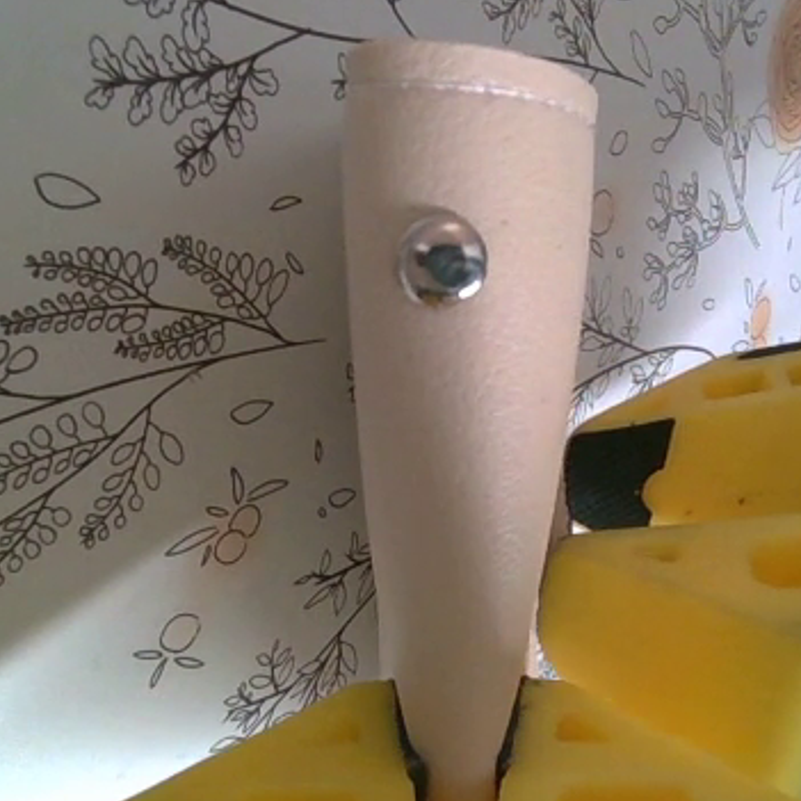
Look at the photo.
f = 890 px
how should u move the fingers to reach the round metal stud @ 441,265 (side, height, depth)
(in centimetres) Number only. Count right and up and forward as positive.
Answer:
-0.1, +5.3, -0.6
